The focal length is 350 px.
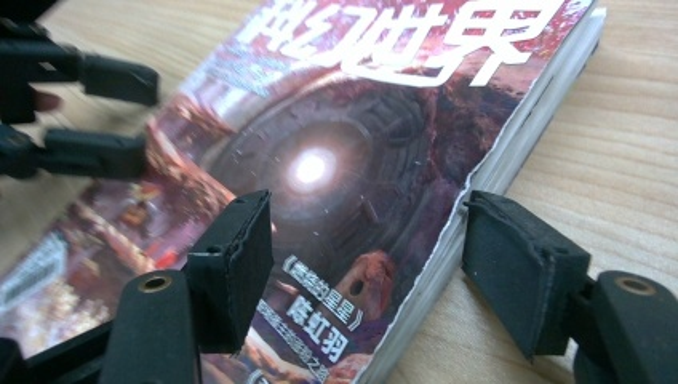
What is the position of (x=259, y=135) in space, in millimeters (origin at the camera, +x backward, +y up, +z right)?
(-161, 26, -36)

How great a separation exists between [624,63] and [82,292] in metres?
0.241

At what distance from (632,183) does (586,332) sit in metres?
0.073

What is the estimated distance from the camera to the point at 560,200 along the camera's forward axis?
11.5cm

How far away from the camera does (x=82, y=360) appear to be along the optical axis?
6.3 centimetres

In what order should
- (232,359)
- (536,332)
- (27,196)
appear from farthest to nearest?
1. (27,196)
2. (232,359)
3. (536,332)

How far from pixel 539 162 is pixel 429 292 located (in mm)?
62

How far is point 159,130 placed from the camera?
0.194 meters

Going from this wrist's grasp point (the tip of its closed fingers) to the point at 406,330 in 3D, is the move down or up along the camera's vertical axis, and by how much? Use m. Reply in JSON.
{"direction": "down", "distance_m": 0.036}

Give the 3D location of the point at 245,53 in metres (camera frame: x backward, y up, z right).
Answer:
(-0.200, 0.080, -0.054)

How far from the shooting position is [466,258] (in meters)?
0.095

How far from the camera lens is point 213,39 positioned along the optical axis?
0.240m

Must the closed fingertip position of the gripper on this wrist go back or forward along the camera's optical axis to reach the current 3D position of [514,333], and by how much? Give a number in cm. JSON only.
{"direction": "back", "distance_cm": 3.6}

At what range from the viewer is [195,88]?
201mm

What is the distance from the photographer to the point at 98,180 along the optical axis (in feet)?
0.627

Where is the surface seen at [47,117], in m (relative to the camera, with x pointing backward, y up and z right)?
(-0.277, 0.059, -0.234)

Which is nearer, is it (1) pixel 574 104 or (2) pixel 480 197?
(2) pixel 480 197

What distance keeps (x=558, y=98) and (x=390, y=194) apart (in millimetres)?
72

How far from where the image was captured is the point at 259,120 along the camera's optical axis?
0.166 metres

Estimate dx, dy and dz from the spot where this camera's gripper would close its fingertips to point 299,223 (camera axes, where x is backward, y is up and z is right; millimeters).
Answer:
(-12, -5, -23)

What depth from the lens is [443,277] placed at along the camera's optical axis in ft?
0.355

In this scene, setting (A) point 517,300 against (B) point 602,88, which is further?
(B) point 602,88

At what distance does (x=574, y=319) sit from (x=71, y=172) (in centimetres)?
21.8

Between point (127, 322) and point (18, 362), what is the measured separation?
0.017 metres

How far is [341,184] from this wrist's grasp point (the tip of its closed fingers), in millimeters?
21

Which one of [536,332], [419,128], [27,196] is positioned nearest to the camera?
[536,332]

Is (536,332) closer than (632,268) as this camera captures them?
Yes
